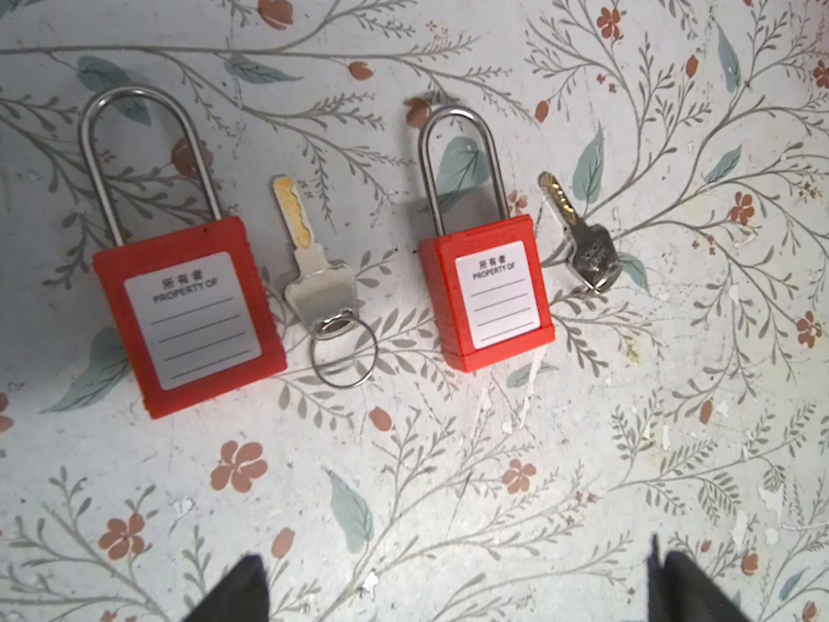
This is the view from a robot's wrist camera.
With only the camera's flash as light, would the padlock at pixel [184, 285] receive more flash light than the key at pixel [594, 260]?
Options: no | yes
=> yes
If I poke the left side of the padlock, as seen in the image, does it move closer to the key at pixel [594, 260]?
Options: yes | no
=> yes
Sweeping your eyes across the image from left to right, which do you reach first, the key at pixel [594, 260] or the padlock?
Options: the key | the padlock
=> the padlock
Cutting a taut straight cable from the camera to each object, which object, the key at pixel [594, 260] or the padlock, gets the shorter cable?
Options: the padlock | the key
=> the padlock
